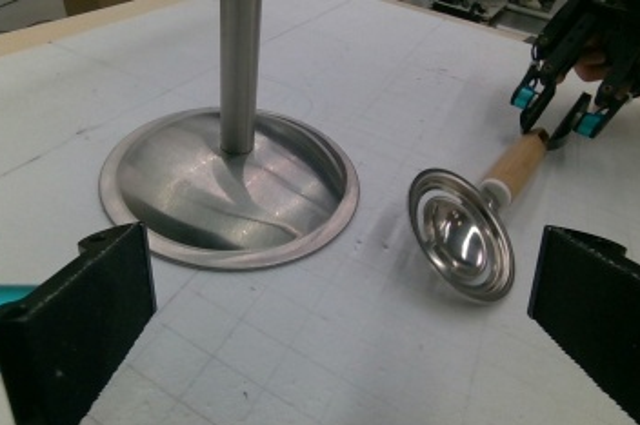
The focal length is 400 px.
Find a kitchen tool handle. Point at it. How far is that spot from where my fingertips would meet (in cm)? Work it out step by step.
Where the fingertips would meet: at (335, 244), depth ≈ 11.4 cm
Kitchen tool handle: at (506, 178), depth ≈ 23.4 cm
Forward = object depth - fingertip depth = 23.4 - 11.4 = 12.0 cm
Right of the fingertips ≈ 11.2 cm
Down from the fingertips ≈ -3.1 cm
Total distance = √(forward² + right² + down²) = √(12.0² + 11.2² + (-3.1)²) = 16.7 cm
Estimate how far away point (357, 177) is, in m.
0.247
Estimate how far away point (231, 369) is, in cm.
15.0
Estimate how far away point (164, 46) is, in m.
0.355
